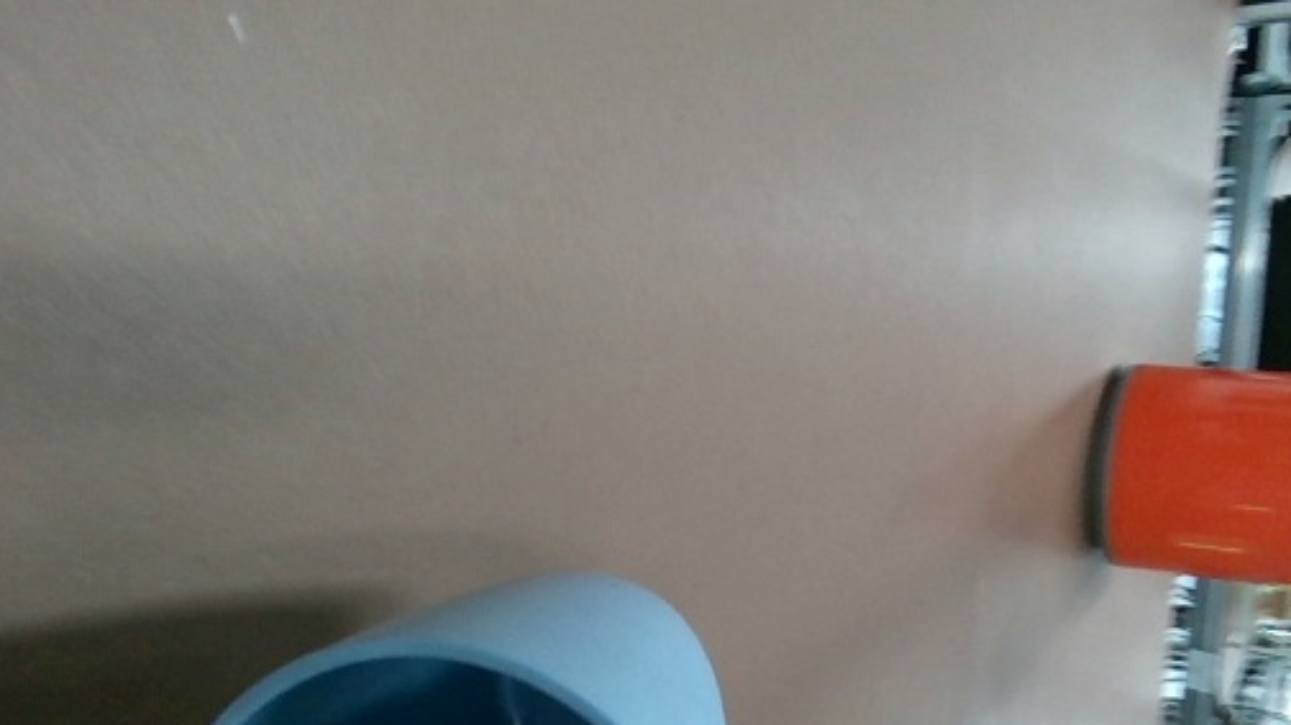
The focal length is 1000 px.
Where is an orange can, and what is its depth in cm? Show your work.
Location: (1228, 472)
Endpoints: (1224, 576), (1237, 372)
Apparent size = sqrt((1237 - 1224)^2 + (576 - 372)^2) = 204 px
True size ≈ 16.8 cm
Distance from the camera = focal length * true size / apparent size = 1000 * 16.8 / 204 = 82.4 cm
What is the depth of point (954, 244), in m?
0.526
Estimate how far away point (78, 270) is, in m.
0.175
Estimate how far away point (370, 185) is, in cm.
22.4
